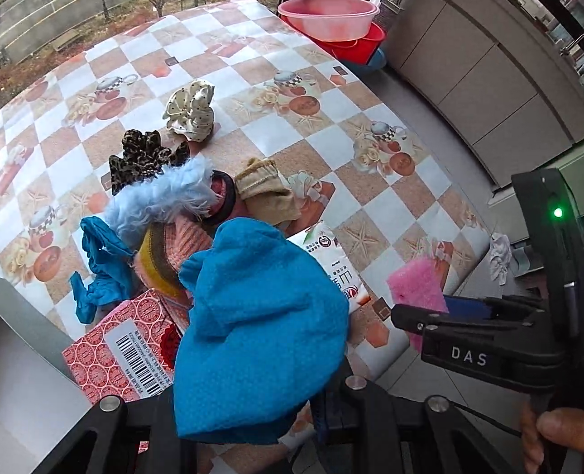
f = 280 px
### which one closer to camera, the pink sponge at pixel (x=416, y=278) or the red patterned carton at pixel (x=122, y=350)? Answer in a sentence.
In the comparison between the pink sponge at pixel (x=416, y=278) and the red patterned carton at pixel (x=122, y=350), the closer to the camera is the red patterned carton.

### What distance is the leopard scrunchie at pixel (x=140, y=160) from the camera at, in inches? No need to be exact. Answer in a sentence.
From the viewpoint of this photo, the leopard scrunchie at pixel (x=140, y=160) is 11 in away.

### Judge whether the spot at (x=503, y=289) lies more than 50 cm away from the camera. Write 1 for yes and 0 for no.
1

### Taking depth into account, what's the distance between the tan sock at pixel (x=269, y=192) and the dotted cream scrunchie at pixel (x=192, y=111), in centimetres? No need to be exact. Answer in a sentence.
The distance of the tan sock at pixel (x=269, y=192) from the dotted cream scrunchie at pixel (x=192, y=111) is about 15 cm.

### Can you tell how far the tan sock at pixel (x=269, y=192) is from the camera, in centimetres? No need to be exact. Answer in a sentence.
In camera coordinates, the tan sock at pixel (x=269, y=192) has a depth of 28 cm.

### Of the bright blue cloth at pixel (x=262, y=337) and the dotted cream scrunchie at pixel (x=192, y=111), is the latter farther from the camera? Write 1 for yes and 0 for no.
1

